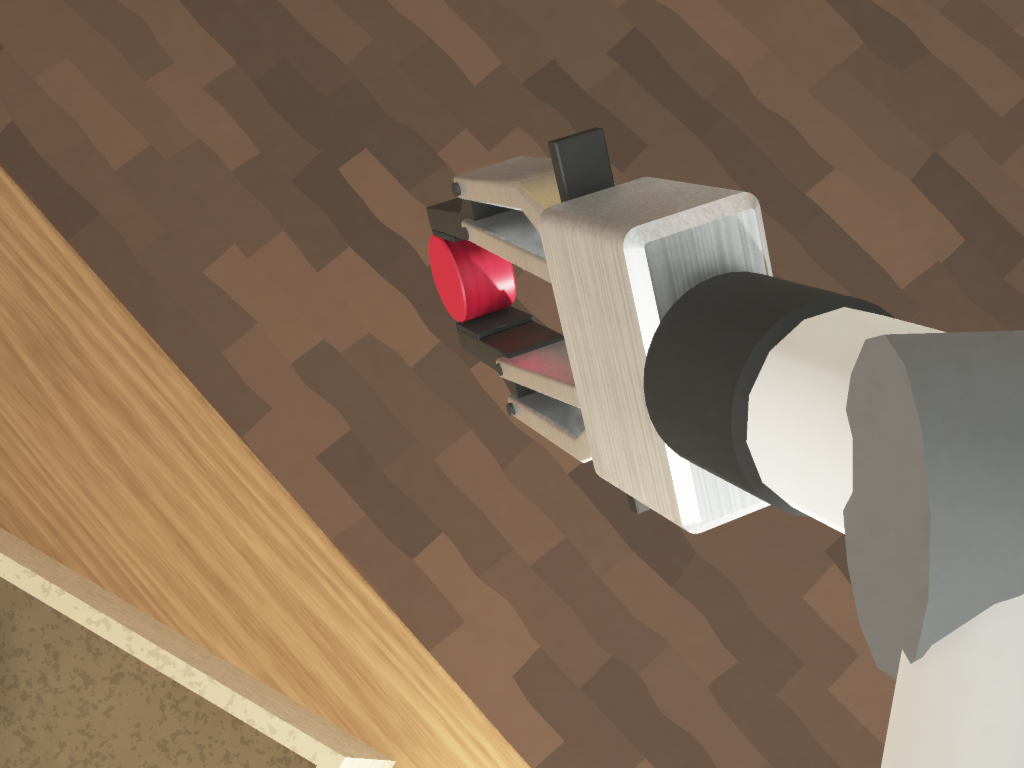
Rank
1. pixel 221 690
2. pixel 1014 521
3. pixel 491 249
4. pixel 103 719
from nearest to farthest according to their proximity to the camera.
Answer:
pixel 1014 521 → pixel 491 249 → pixel 221 690 → pixel 103 719

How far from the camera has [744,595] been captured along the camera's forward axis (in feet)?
5.305

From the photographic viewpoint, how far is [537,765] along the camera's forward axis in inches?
61.82

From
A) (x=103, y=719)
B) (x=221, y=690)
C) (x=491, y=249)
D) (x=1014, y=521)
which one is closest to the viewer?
(x=1014, y=521)

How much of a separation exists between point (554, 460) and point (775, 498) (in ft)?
4.431

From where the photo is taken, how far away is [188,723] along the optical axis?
774 millimetres

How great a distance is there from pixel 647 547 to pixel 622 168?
1.553ft

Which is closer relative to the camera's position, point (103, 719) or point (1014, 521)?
point (1014, 521)

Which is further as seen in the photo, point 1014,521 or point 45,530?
point 45,530

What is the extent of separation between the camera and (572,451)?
0.446m

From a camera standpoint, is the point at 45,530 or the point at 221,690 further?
the point at 45,530

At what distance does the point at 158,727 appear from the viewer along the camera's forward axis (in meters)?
0.774

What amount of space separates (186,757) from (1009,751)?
0.631 metres

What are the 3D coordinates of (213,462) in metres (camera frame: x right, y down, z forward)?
(-0.172, 0.045, 0.816)

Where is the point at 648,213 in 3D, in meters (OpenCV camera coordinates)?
(0.034, -0.042, 0.352)

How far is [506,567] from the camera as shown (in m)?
1.629

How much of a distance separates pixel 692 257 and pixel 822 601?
133.6cm

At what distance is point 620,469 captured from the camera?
15.47 inches

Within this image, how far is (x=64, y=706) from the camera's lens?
77.8cm

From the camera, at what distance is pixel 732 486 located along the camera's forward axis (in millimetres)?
363

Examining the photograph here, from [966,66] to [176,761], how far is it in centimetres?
140.7

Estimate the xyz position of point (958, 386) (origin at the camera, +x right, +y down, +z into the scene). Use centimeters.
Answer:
(7.2, 0.0, 22.7)

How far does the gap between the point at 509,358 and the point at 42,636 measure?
1.405 feet
